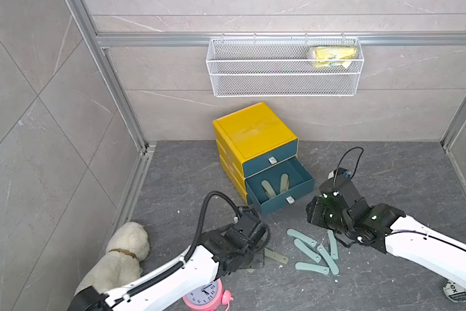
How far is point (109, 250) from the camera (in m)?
0.86
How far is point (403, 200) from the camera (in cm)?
106.6
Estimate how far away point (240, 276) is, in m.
0.90
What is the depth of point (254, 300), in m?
0.86
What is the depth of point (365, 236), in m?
0.58
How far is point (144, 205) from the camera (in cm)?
105.9
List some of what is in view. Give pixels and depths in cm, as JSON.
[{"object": "mint knife top", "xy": [301, 237], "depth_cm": 97.6}, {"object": "mint knife horizontal", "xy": [309, 267], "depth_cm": 91.4}]
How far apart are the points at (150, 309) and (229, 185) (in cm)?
66.0
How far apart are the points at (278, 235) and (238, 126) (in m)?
0.36
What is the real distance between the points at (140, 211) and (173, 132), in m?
0.34
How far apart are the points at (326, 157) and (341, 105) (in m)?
0.20
